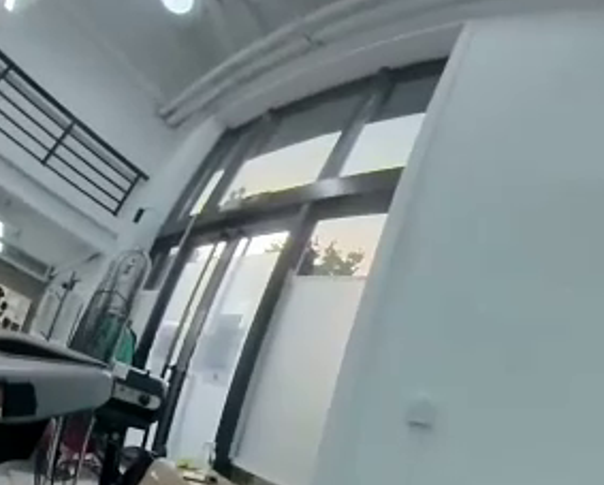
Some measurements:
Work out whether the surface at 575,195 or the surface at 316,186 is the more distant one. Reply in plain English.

That would be the surface at 316,186.

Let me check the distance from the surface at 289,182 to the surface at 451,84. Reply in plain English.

Just about 5.9ft.

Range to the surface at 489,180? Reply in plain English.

Depth: 4.8ft.

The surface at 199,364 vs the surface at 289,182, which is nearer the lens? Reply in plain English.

Pretty sure it's the surface at 199,364.

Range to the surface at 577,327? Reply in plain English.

Its depth is about 2.7ft.

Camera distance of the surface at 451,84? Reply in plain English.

Estimated at 7.3ft.

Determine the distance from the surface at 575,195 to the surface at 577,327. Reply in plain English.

About 2.2ft, straight-line.

